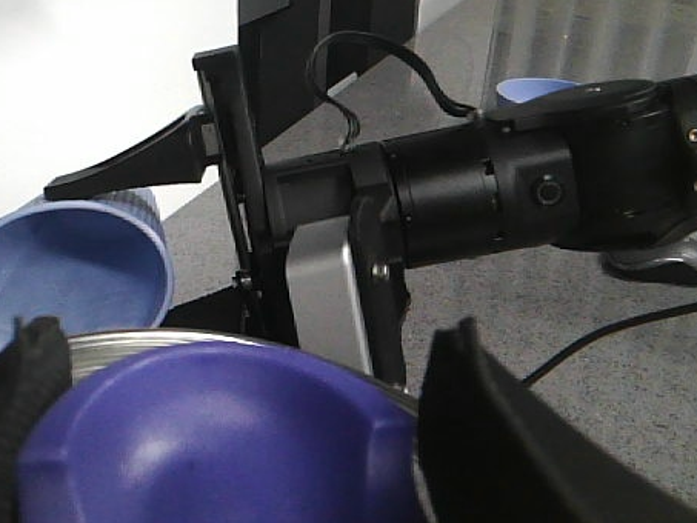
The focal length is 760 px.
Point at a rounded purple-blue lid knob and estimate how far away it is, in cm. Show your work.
Position in the image: (220, 454)
Endpoints: (22, 452), (413, 452)
Span in pixels = 413 − 22 = 391 px
Real span ≈ 5.3 cm
Distance = focal length × real span / span in pixels = 760 × 5.3 / 391 = 10.3 cm
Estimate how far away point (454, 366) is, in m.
0.100
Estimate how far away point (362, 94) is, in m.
1.269
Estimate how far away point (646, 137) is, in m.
0.291
